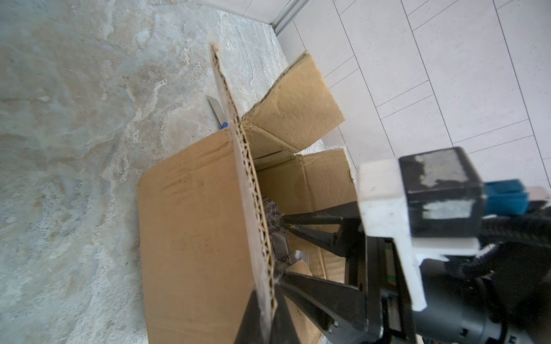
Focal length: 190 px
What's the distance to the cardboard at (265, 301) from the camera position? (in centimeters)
About 7.5 centimeters from the camera.
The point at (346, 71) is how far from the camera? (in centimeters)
That's 60.8 centimeters.
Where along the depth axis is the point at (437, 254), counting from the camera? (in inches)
The point at (437, 254) sits about 3.7 inches away.
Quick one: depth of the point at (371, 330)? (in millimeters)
Maybe 114 millimeters.
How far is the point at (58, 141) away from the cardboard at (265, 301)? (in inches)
Around 10.9 inches, point to point.
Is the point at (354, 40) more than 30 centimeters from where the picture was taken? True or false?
true
